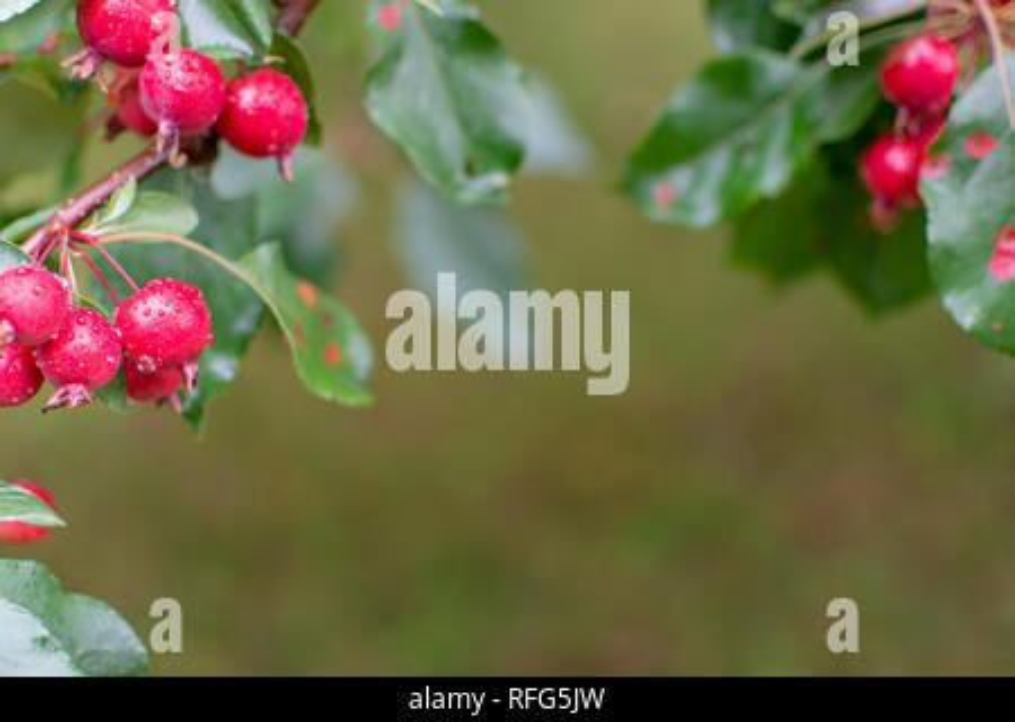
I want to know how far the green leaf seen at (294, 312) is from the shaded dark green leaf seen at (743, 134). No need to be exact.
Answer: approximately 9 cm
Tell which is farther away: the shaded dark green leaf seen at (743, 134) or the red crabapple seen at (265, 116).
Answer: the shaded dark green leaf
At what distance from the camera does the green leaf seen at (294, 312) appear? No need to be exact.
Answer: approximately 30 cm
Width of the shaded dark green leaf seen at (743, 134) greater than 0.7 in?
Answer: yep
